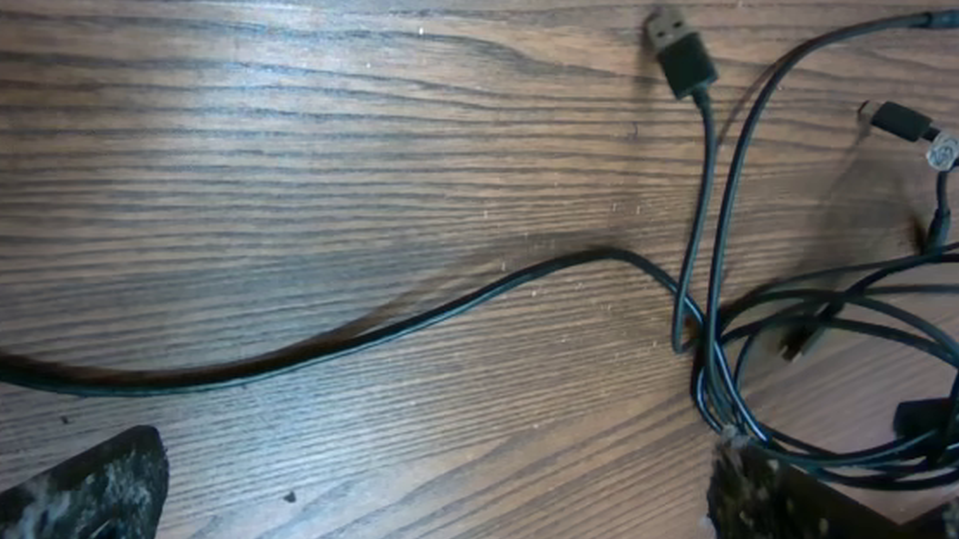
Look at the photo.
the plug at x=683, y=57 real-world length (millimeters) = 34
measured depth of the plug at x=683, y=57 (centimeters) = 20
